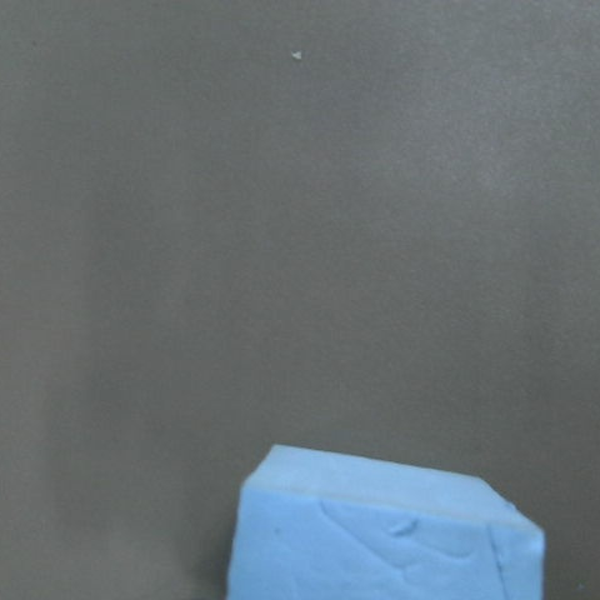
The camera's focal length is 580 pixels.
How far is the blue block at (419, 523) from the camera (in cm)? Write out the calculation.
True size ≈ 6.0 cm
Edge pixels: (238, 523), (531, 523)
Size in pixels = 531 - 238 = 293 px
Distance from the camera = focal length × true size / size in pixels = 580 × 6.0 / 293 = 11.9 cm
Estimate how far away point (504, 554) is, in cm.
11.2
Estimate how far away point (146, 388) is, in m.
0.167
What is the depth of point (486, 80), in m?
0.173
